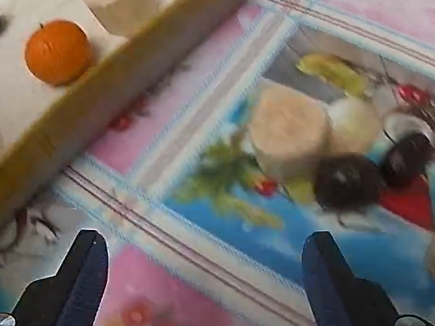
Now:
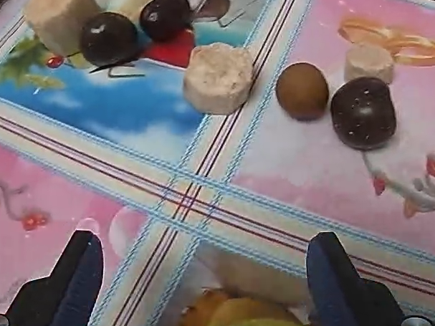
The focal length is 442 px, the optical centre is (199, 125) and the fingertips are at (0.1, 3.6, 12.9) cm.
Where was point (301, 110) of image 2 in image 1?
out of view
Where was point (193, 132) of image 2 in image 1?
[432, 309]
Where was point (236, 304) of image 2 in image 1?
out of view
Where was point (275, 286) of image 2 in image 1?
out of view
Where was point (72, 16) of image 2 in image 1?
[317, 154]
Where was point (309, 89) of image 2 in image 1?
out of view
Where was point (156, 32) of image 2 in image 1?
[394, 178]
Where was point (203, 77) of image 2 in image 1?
out of view
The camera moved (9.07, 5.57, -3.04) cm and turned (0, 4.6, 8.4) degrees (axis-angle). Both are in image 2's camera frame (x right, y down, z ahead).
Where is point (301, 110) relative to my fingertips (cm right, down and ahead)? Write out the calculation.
Same point in image 1: out of view, so can't triangulate
Depth ≈ 16.7 cm
Right of the camera = (x − centre x) × depth ÷ focal length = (301 − 199) × 16.7 ÷ 442 = 3.9 cm
Down from the camera = (y − centre y) × depth ÷ focal length = (110 − 125) × 16.7 ÷ 442 = -0.6 cm
From the fingertips = (right, down, depth) − fingertips = (3.9, -0.6, 16.7) − (0.1, 3.6, 12.9) = (3.8, -4.2, 3.8) cm
Is that point where the fingertips would close? no
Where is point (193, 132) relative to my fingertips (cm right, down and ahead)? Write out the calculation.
Same point in image 1: (432, 309)
Lens distortion: too large to triangulate
Depth ≈ 18.0 cm
Right of the camera = (x − centre x) × depth ÷ focal length = (193 − 199) × 18.0 ÷ 442 = -0.2 cm
Down from the camera = (y − centre y) × depth ÷ focal length = (132 − 125) × 18.0 ÷ 442 = 0.3 cm
From the fingertips = (right, down, depth) − fingertips = (-0.2, 0.3, 18.0) − (0.1, 3.6, 12.9) = (-0.3, -3.3, 5.1) cm
Is that point where the fingertips would close? no
